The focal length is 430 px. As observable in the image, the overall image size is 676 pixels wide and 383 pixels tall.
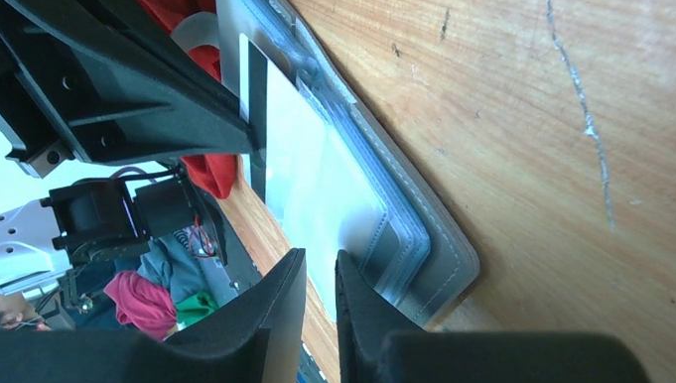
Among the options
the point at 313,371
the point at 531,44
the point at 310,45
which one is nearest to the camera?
the point at 531,44

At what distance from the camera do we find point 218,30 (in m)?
0.185

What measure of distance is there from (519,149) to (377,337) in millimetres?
45

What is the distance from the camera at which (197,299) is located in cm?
83.7

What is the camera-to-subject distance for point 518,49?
0.252ft

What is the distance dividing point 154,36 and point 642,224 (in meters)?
0.176

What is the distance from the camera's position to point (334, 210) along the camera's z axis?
0.151 metres

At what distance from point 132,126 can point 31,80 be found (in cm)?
4.0

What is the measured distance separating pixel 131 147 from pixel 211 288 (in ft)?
2.187

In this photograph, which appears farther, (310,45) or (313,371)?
(313,371)

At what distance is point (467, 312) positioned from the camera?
0.381 feet

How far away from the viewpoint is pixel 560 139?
0.075 m

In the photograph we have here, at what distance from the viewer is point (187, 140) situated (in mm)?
186

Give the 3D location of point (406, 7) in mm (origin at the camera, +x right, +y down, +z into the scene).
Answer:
(16, -42, 99)

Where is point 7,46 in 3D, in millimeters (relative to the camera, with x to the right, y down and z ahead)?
(-122, -54, 156)

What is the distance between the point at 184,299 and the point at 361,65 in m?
0.837

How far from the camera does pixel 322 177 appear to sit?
0.490 ft

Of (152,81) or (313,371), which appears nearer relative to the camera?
(152,81)

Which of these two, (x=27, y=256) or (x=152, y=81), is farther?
(x=27, y=256)

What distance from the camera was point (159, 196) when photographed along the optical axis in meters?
0.479

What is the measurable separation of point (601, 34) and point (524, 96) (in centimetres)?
1.7

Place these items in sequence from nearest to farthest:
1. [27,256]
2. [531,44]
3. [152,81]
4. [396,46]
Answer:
1. [531,44]
2. [396,46]
3. [152,81]
4. [27,256]

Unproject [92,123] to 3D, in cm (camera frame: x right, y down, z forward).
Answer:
(-10.9, -3.0, 18.9)
